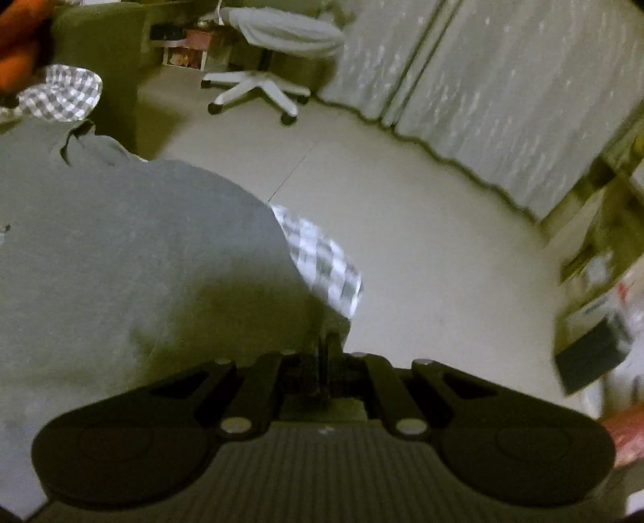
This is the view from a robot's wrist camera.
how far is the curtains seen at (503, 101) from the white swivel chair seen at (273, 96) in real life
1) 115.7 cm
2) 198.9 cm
1)
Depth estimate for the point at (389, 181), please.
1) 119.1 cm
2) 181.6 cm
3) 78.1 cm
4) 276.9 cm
1)
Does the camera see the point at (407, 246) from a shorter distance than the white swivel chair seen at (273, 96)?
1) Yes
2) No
1)
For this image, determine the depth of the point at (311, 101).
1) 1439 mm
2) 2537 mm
1)
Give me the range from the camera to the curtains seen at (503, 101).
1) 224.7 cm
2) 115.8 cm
2)
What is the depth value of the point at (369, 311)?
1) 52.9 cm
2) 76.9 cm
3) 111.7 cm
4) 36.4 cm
2)
